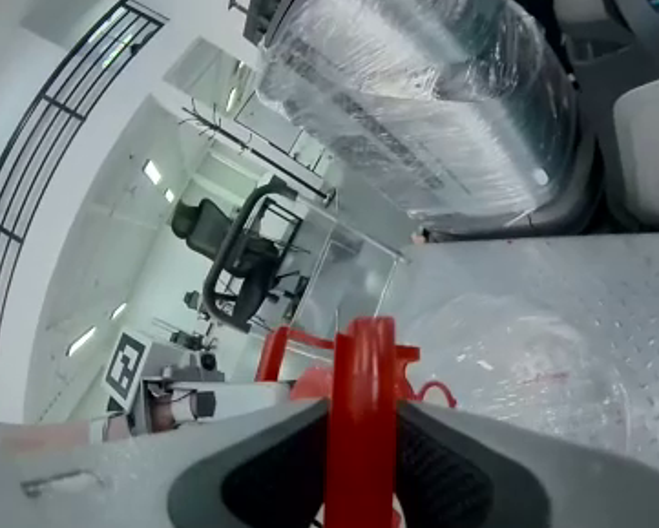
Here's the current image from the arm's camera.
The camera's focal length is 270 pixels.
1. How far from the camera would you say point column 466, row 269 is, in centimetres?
around 84.1 cm
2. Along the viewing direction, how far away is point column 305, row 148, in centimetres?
around 371.6 cm
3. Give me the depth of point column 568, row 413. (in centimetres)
around 41.7 cm
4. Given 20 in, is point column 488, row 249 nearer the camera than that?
no
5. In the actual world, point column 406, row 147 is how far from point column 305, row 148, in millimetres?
around 3329 mm
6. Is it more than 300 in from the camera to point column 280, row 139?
no
